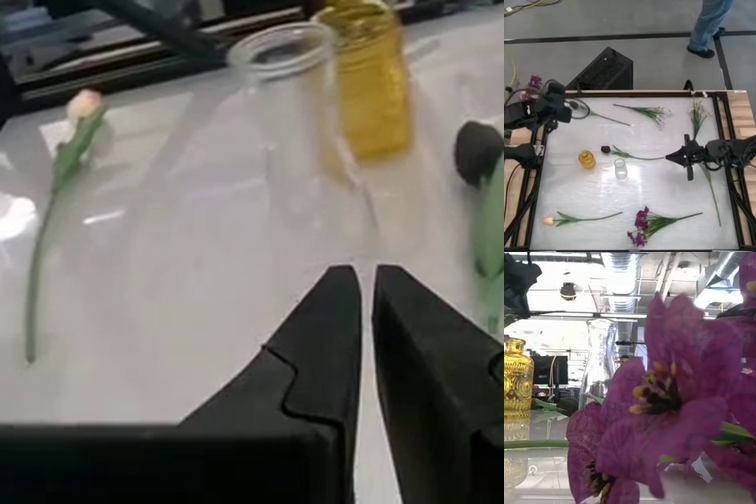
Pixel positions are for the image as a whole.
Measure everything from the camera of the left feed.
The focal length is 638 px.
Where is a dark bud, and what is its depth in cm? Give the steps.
Position in the image: (480, 153)
Edges: (457, 170), (496, 130)
Apparent size = sqrt((496 - 457)^2 + (170 - 130)^2) = 56 px
Actual size ≈ 3.3 cm
Distance from the camera = focal length * actual size / apparent size = 638 * 3.3 / 56 = 37.6 cm
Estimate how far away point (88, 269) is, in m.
0.421
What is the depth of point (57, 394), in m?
0.332
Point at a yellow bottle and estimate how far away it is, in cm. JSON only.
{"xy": [366, 62], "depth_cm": 42.0}
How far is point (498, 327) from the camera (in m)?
0.311
